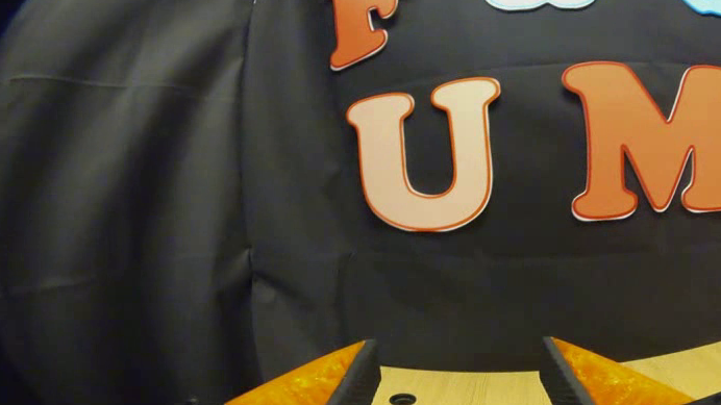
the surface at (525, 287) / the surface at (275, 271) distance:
20.5 in
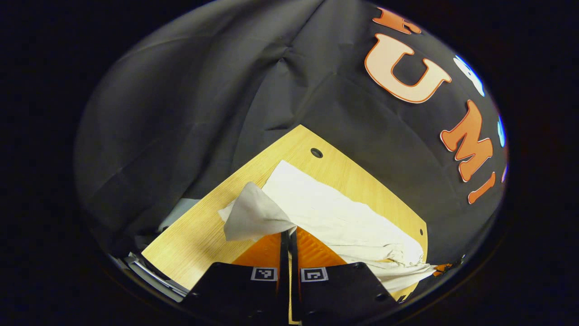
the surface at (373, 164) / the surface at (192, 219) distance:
27.9 in
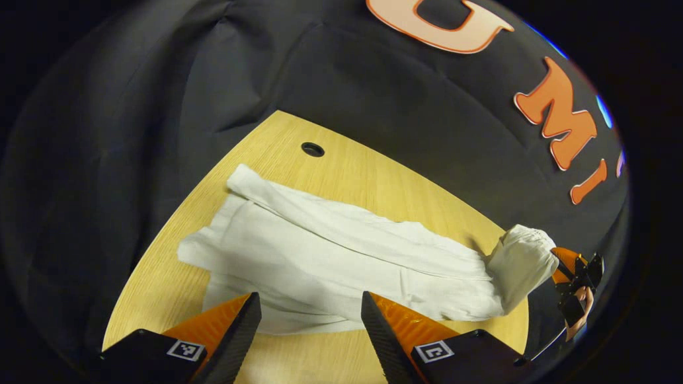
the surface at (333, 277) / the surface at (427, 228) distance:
11.3 in
